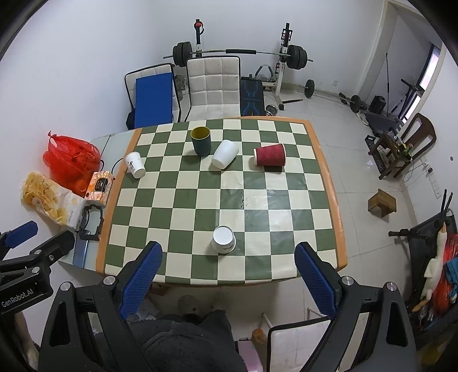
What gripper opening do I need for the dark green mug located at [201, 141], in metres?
0.070 metres.

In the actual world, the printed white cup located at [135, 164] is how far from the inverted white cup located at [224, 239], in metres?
0.452 metres.

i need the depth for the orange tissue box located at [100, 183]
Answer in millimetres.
589 millimetres.

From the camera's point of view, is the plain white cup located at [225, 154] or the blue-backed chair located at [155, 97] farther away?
The blue-backed chair.

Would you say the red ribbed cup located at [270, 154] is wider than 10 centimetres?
No.

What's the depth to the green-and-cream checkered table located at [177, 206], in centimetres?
59.8 centimetres.

